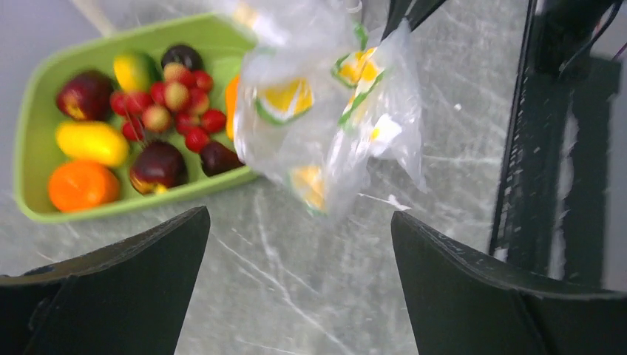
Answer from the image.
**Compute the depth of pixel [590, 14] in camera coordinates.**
~44.3 centimeters

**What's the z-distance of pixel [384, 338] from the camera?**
~37.5 centimeters

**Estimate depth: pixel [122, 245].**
~9.6 centimeters

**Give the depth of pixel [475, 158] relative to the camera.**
~44.0 centimeters

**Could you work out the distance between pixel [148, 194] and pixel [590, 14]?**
~65.7 centimeters

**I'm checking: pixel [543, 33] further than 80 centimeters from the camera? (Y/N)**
N

